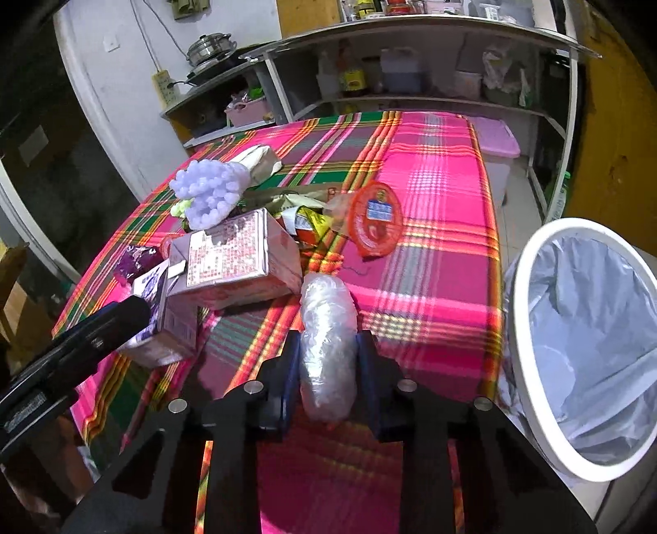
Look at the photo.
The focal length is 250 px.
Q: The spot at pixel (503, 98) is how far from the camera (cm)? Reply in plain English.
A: In camera coordinates, the spot at pixel (503, 98) has a depth of 59.8 cm.
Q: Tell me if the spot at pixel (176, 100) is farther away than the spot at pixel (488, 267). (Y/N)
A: Y.
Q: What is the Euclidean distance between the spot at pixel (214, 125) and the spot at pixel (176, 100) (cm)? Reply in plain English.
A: The distance from the spot at pixel (214, 125) to the spot at pixel (176, 100) is 33.5 cm.
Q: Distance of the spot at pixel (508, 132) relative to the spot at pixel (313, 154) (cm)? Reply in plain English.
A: The real-world distance between the spot at pixel (313, 154) and the spot at pixel (508, 132) is approximately 78.8 cm.
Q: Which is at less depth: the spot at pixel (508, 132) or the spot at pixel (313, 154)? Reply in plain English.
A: The spot at pixel (508, 132) and the spot at pixel (313, 154) differ in depth, and the closer of them is the spot at pixel (313, 154).
